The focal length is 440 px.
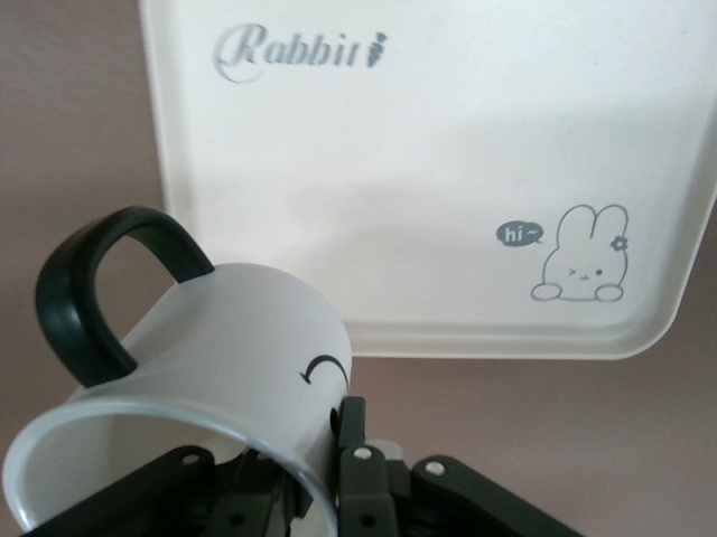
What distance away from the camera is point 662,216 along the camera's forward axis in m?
0.25

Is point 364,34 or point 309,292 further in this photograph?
point 364,34

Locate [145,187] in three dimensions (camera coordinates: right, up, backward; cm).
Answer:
(-12.2, 4.8, -24.3)

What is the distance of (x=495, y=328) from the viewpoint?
0.28 meters

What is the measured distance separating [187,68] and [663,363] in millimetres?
346

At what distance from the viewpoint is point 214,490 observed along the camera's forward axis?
0.344 feet

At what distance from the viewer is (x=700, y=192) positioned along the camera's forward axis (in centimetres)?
24.7

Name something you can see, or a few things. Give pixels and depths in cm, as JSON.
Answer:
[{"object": "black handle", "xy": [84, 291], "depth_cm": 9.9}, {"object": "cup", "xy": [224, 348], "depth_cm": 12.0}, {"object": "cream tray", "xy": [448, 168], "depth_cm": 24.1}]

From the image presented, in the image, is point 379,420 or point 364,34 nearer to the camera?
point 364,34

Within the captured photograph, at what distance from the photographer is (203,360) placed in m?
0.11

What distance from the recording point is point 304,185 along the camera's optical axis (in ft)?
0.79

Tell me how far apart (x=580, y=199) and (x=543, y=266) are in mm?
44

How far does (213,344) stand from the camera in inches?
4.75

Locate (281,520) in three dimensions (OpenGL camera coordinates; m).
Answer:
(-0.017, -0.052, -0.090)

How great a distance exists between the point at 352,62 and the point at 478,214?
0.354ft

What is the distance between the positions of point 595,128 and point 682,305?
13.5 cm

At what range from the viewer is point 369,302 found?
0.27 metres

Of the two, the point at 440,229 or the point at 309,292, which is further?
the point at 440,229
